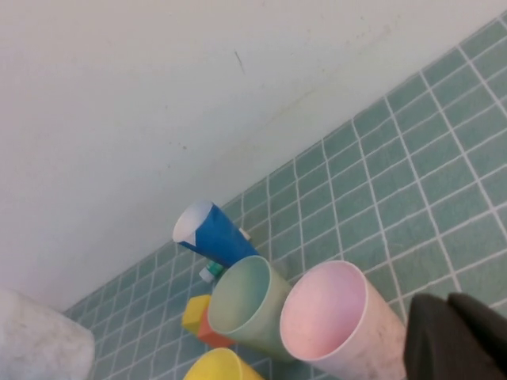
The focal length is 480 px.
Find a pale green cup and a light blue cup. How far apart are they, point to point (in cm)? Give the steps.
Pale green cup: pixel (250, 293), depth ≈ 45.6 cm
Light blue cup: pixel (203, 229), depth ≈ 49.2 cm
Difference across the image ≈ 7.6 cm
Depth difference = 49.2 - 45.6 = 3.6 cm
Straight-line distance = sqrt(difference across the image^2 + depth difference^2) = sqrt(7.6^2 + 3.6^2) = 8.4 cm
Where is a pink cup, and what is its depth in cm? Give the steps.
Position in the image: (338, 326)
Opposite edges: (280, 320), (399, 320)
Apparent size = 399 - 280 = 119 px
True size ≈ 8.3 cm
Depth = focal length * true size / apparent size = 480 * 8.3 / 119 = 33.5 cm
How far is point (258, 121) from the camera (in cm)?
57.8
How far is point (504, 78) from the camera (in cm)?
43.9
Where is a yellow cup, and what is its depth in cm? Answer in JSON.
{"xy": [219, 364], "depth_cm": 41.6}
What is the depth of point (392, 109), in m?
0.523
